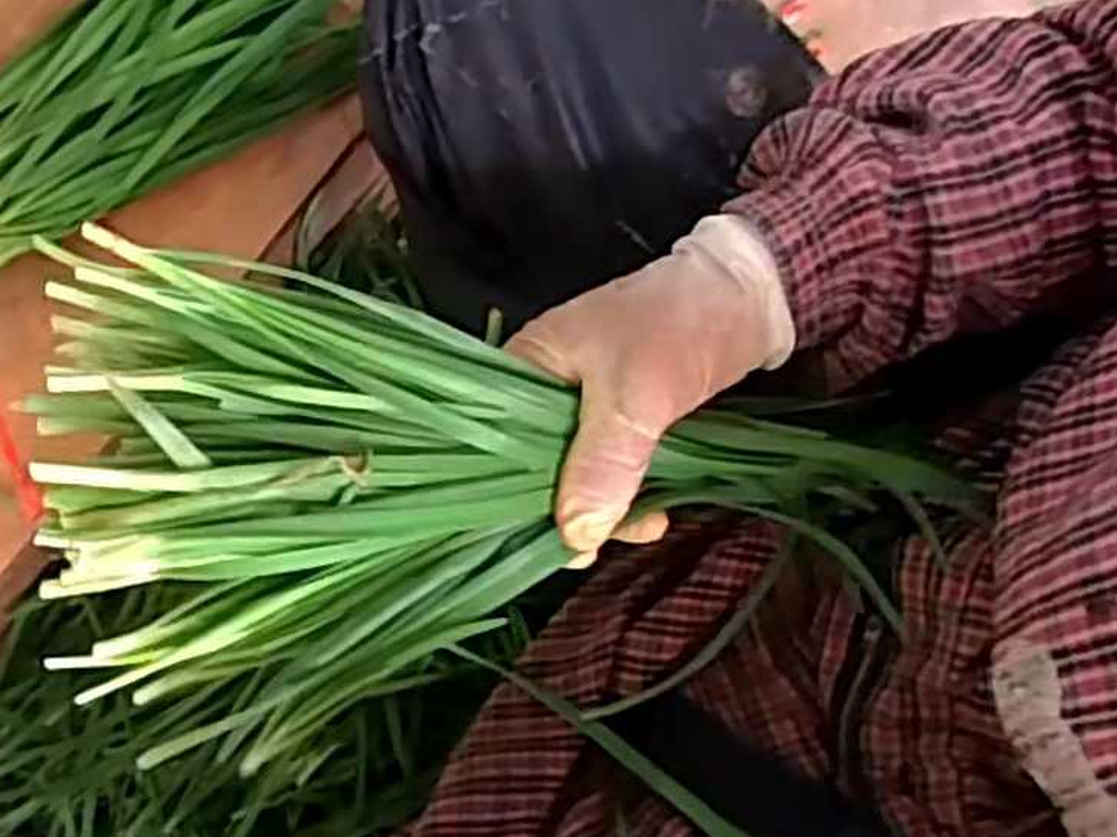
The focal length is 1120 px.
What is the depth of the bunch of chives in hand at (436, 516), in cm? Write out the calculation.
Endpoints: (48, 281), (973, 492)
Physical size ~ 32.6 cm
Size in the image = sqrt((973 - 48)**2 + (492 - 281)**2) = 949 px
Distance = focal length * physical size / size in the image = 1120 * 32.6 / 949 = 38.5 cm
